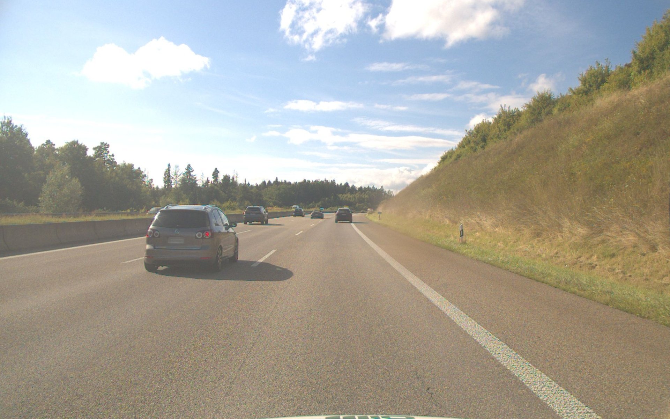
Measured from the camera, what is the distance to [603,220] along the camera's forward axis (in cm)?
1772

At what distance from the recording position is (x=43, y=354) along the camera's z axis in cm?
594

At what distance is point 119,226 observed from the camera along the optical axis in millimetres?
27961

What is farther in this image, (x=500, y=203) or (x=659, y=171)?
(x=500, y=203)

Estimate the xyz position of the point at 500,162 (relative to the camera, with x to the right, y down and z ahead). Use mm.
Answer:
(14743, -3799, 51846)

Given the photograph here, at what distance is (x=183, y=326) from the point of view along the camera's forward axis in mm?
7325

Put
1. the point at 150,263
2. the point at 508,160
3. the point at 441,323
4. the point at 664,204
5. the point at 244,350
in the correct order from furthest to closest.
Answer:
the point at 508,160, the point at 664,204, the point at 150,263, the point at 441,323, the point at 244,350

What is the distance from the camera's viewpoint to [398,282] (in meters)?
12.0

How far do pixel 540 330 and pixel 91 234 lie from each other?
21.9m

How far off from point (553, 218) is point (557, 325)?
47.8ft

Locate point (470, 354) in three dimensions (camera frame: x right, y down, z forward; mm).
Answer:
(1402, 1531, 6091)

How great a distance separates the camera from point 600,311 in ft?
28.8

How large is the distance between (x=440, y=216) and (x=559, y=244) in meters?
22.7

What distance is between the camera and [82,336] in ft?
22.4

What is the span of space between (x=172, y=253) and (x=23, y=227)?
10.8m

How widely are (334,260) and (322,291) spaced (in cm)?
642

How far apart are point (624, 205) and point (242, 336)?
13983 mm

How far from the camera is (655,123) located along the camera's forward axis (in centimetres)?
2633

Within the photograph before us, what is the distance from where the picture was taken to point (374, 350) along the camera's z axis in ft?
20.2

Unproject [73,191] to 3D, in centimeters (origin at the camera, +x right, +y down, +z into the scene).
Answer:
(-3150, -170, 6655)

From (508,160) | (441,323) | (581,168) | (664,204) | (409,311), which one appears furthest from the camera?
(508,160)

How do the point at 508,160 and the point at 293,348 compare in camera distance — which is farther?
the point at 508,160

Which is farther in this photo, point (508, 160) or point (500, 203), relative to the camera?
point (508, 160)
